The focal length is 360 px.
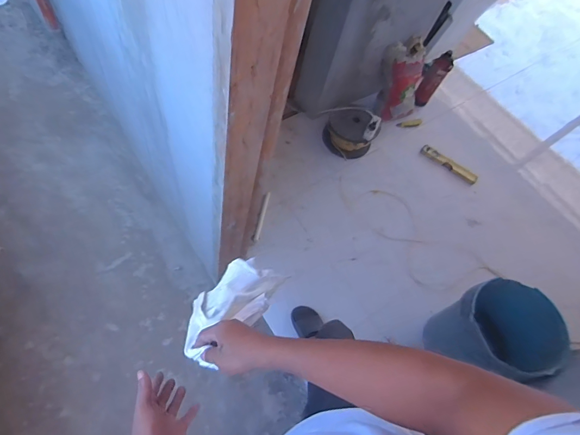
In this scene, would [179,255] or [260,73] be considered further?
[179,255]

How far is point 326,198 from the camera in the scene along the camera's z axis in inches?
68.32

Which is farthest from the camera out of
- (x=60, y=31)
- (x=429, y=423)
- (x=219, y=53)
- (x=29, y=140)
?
(x=60, y=31)

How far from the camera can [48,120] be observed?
1845 millimetres

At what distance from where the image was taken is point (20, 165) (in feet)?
5.603

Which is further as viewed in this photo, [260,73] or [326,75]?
[326,75]

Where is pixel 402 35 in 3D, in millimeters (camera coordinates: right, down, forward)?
(575, -943, 1907)

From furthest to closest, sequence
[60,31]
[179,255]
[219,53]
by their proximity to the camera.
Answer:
[60,31], [179,255], [219,53]

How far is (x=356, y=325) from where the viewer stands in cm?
164.4

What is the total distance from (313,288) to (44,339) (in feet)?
3.757

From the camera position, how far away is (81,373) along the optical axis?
53.56 inches

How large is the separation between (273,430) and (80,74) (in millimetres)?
2090

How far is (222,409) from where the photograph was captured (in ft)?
4.503

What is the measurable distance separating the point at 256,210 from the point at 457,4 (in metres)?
1.713

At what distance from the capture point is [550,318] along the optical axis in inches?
47.76

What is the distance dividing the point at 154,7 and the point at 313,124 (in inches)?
58.32

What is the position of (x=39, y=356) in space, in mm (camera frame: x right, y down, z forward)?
(-1001, 557, 1352)

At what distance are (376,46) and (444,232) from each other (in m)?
1.062

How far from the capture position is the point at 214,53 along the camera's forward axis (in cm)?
48.6

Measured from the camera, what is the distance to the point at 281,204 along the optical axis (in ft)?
5.442

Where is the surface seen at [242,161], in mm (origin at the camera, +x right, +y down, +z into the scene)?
(-95, -108, 693)

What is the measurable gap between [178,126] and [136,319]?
948mm

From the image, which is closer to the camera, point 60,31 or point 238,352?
point 238,352
